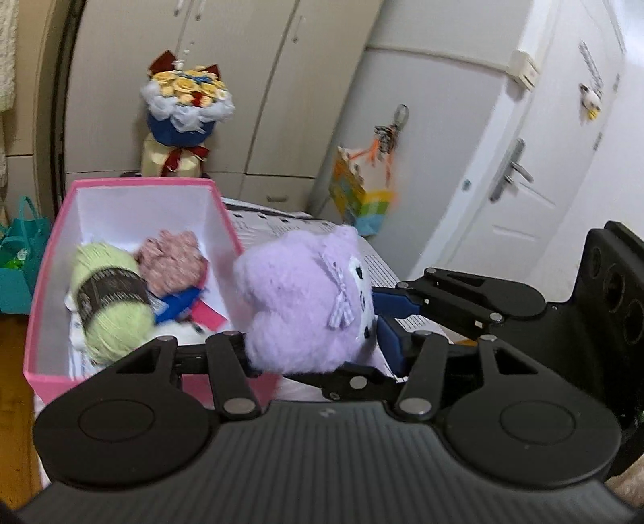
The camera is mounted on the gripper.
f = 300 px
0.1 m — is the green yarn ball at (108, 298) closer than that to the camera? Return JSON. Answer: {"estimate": false}
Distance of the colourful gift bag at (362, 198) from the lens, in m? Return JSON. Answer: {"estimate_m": 0.907}
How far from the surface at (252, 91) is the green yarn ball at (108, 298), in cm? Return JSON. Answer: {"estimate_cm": 95.5}
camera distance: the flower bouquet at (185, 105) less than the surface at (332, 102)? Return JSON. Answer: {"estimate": true}
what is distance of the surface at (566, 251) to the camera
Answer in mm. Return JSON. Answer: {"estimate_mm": 1197}
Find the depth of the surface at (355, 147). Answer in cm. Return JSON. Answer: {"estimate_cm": 115.5}
